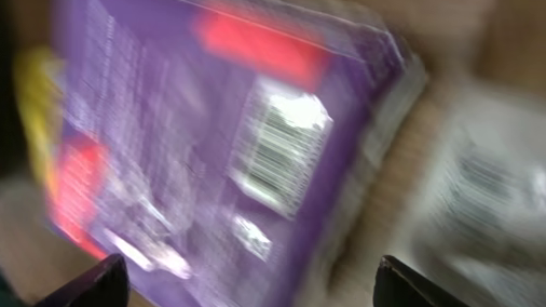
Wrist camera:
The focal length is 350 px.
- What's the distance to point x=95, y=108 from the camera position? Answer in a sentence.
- The camera sees point x=95, y=108 at a depth of 0.122 metres.
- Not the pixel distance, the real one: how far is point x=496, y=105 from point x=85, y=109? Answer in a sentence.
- From point x=496, y=105 to point x=85, y=109 it is 0.140 metres.
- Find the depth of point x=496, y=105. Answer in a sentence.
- Seen from the camera, point x=496, y=105 lies at a depth of 0.115 metres.
